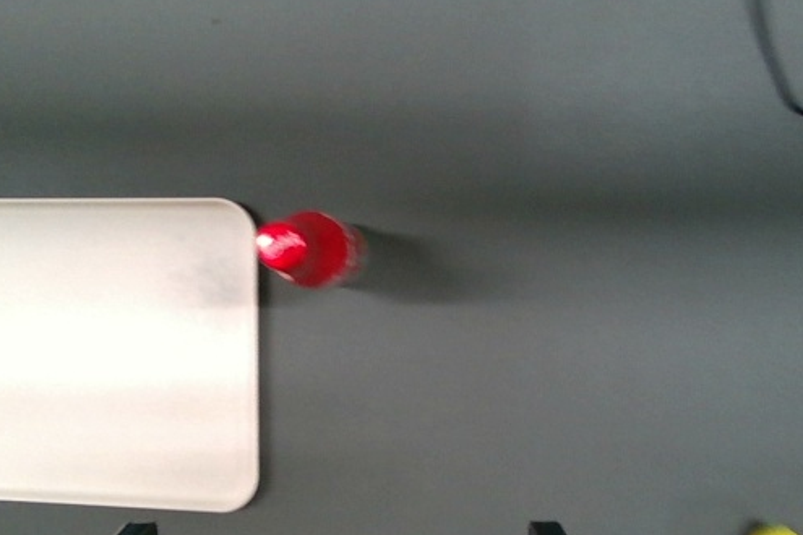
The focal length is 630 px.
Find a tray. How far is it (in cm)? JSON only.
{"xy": [52, 352], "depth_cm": 54.8}
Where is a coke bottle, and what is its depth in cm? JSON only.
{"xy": [307, 248], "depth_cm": 34.8}
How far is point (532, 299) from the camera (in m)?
0.51
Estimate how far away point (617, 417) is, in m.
0.51
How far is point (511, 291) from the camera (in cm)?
50.7
